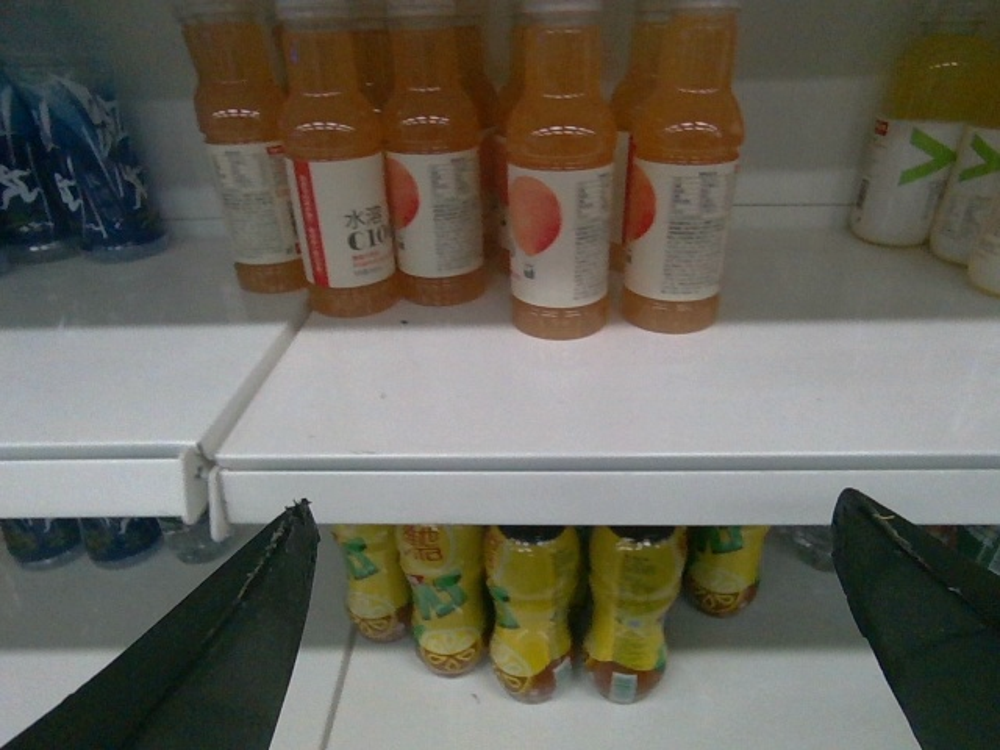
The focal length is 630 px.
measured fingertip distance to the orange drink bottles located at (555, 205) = 281 mm
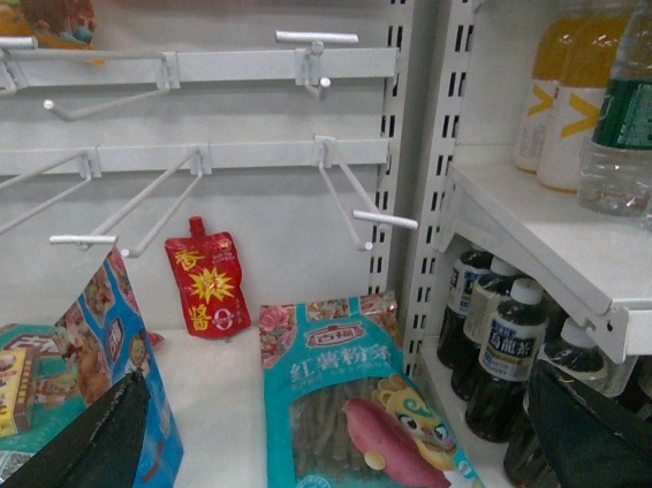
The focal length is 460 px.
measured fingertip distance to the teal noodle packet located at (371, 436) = 372 mm
